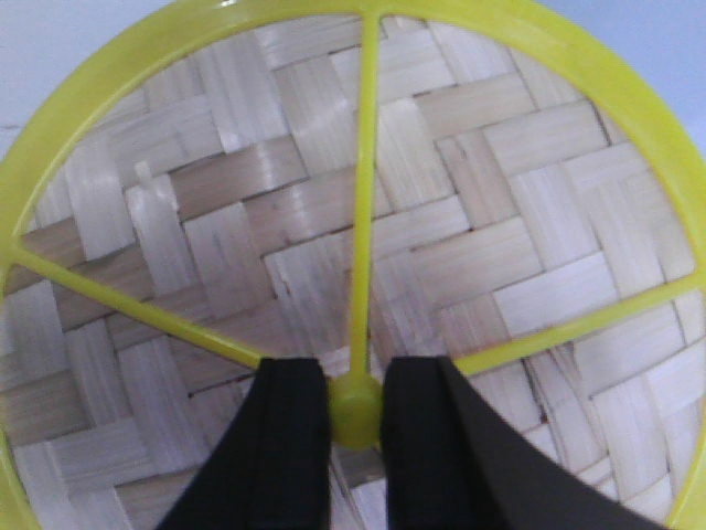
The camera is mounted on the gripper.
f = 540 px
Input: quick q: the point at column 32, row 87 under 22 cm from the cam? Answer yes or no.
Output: No.
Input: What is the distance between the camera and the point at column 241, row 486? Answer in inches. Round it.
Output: 3 in.
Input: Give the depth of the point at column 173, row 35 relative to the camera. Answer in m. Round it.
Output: 0.15 m.
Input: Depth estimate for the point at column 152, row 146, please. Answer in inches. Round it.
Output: 6 in.
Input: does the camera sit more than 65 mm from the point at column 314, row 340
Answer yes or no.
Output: Yes.
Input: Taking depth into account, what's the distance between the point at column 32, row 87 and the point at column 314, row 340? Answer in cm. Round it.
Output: 26 cm.
